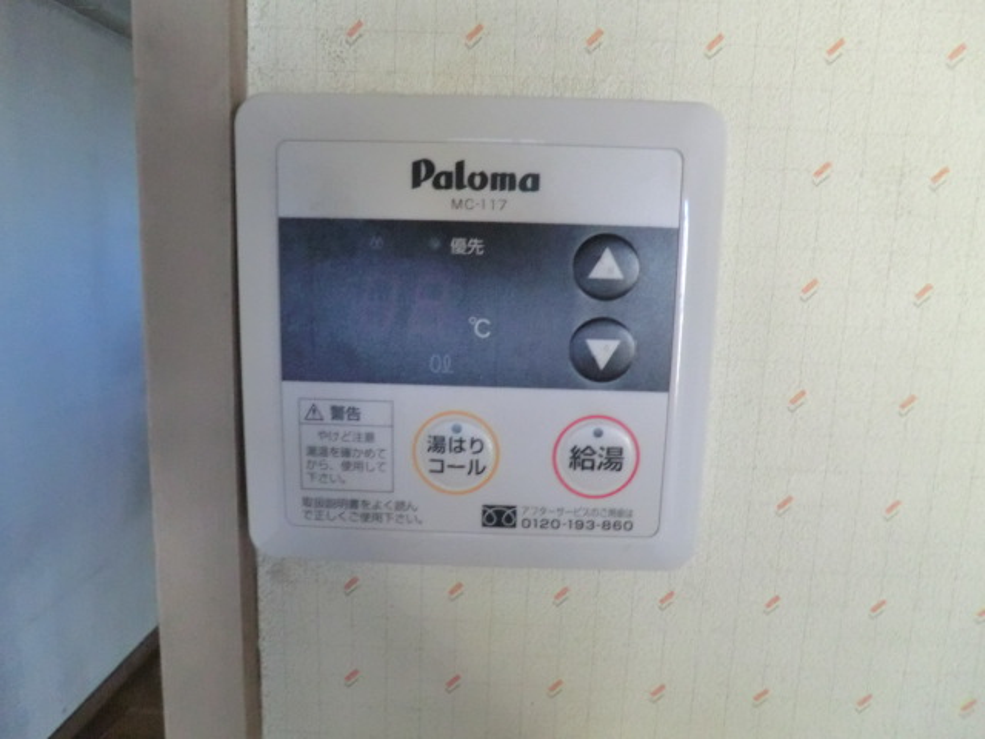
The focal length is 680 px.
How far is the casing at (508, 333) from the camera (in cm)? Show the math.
Endpoints: (239, 330), (712, 330)
True size ≈ 11.8 cm
Size in the image = 712 − 239 = 473 px
Distance = focal length × true size / size in the image = 680 × 11.8 / 473 = 17.0 cm
